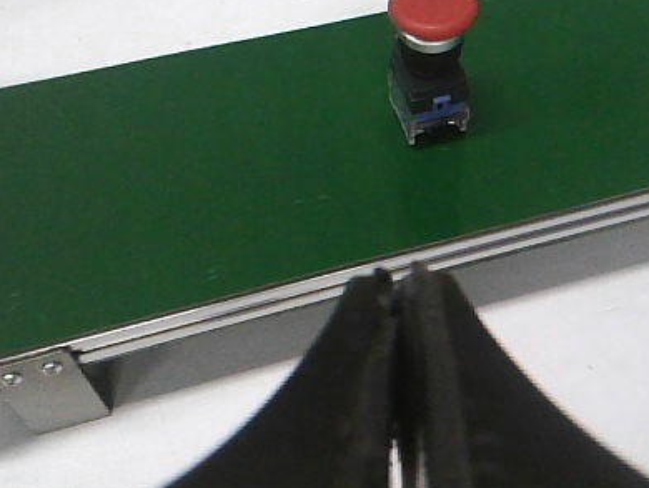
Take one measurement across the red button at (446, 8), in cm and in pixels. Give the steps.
Real span ≈ 3.6 cm
Edges: (388, 8), (478, 8)
Apparent span = 478 − 388 = 90 px
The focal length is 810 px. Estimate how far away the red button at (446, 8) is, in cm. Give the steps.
Depth = focal length × real span / apparent span = 810 × 3.6 / 90 = 32.4 cm
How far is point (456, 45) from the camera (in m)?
0.34
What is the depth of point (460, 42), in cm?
33.9
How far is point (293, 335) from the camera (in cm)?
40.0
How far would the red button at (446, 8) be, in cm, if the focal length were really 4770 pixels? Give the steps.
Depth = focal length × real span / apparent span = 4770 × 3.6 / 90 = 190.8 cm
